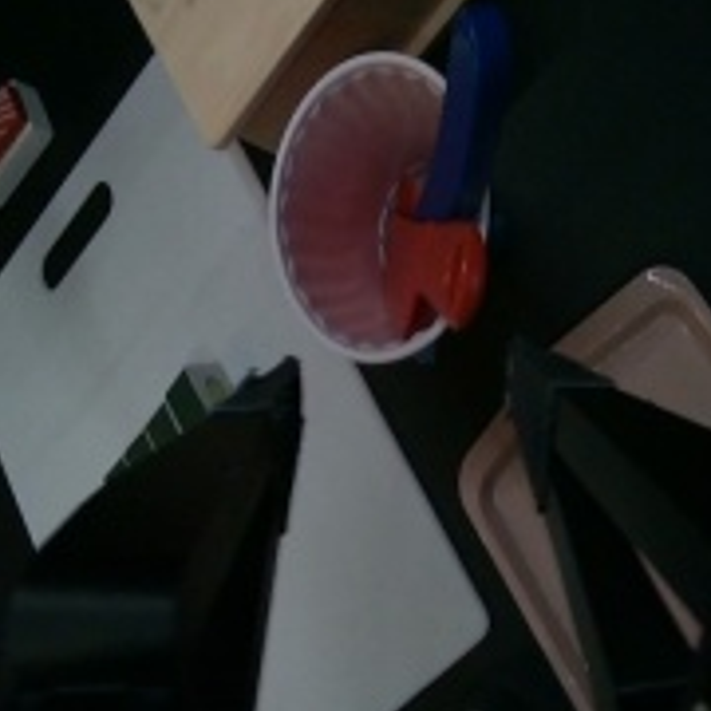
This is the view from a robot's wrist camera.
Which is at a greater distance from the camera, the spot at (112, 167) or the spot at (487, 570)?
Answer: the spot at (112, 167)
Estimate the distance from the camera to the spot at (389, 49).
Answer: about 35.0 cm
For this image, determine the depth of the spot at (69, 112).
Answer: about 47.8 cm
